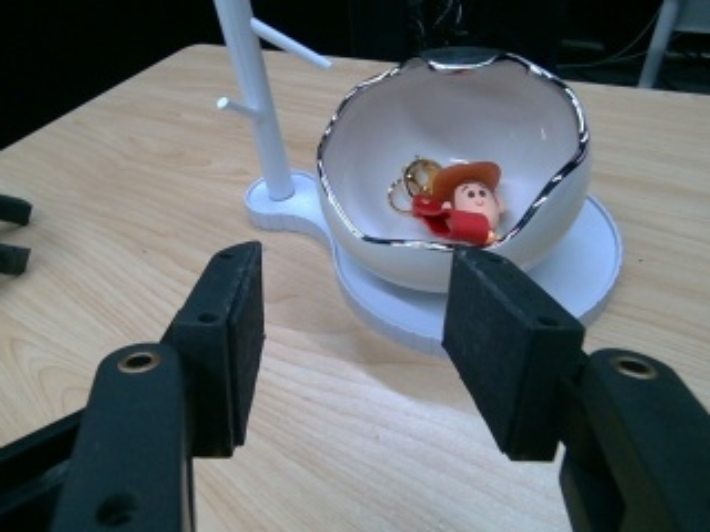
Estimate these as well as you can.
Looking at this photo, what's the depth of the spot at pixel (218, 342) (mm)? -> 72
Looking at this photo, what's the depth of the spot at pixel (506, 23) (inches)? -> 64
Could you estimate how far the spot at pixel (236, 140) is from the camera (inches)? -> 18
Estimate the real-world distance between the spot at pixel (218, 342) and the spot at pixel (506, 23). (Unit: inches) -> 72
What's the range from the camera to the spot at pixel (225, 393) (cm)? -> 7
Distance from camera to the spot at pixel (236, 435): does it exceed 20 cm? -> No.
